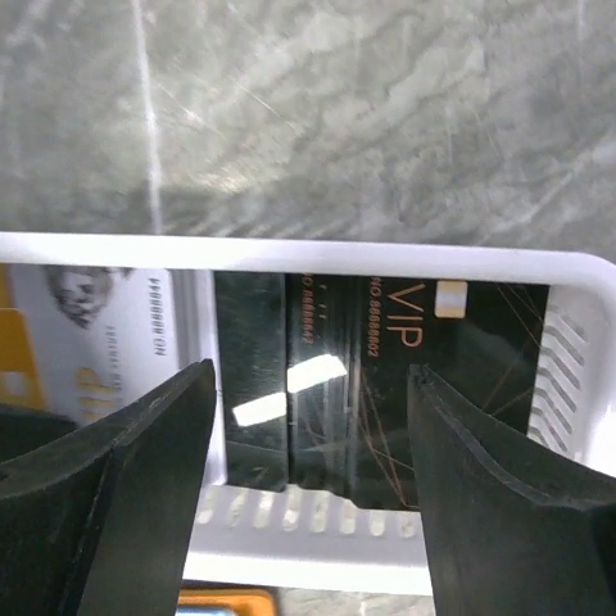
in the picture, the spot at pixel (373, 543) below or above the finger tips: below
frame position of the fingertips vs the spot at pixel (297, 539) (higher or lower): higher
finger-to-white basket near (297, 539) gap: 6.2 centimeters
